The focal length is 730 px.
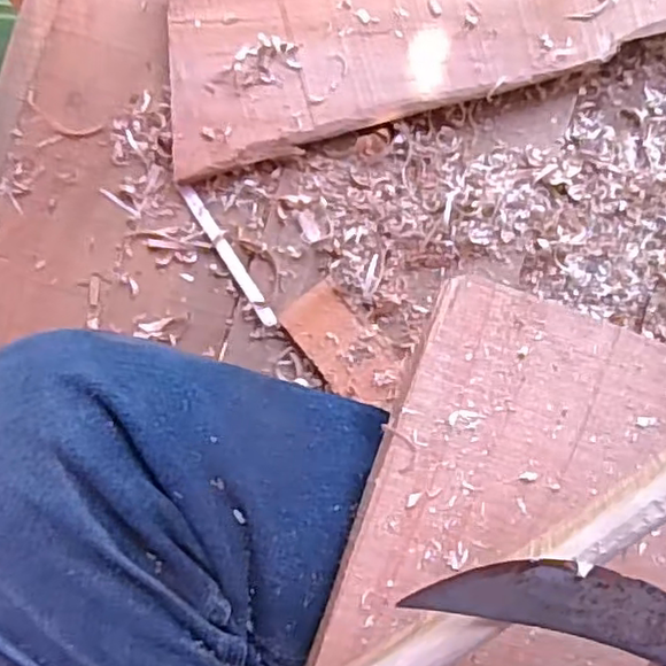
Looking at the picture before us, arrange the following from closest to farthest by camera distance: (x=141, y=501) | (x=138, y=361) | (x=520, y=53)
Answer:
(x=141, y=501)
(x=138, y=361)
(x=520, y=53)

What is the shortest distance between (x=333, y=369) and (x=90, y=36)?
0.274 metres

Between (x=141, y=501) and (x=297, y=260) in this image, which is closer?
(x=141, y=501)

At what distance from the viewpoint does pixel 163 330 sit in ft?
1.671

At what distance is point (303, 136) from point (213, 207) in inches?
3.09

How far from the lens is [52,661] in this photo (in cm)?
27.5

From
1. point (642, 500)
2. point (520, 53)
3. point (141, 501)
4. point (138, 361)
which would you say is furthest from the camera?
point (520, 53)

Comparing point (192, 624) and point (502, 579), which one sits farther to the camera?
point (192, 624)

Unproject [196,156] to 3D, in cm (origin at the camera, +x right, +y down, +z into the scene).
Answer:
(-8.7, -11.5, 49.6)

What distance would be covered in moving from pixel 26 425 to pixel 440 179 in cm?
32.5

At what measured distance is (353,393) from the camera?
0.490 meters

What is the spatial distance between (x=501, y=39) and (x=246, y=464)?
33.2cm

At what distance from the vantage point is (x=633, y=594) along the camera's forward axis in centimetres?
21.2

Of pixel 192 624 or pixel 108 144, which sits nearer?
pixel 192 624

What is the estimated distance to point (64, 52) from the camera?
514 millimetres

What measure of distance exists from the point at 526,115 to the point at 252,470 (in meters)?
0.334

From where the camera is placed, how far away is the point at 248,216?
1.673ft

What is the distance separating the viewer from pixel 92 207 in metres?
0.514

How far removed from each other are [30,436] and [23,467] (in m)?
0.011

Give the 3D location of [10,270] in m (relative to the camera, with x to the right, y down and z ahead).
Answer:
(-0.211, -0.041, 0.517)

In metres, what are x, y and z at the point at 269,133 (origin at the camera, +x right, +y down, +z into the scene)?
(-0.040, -0.130, 0.492)

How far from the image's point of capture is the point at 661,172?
49.7 cm

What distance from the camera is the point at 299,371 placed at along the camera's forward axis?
0.501 m
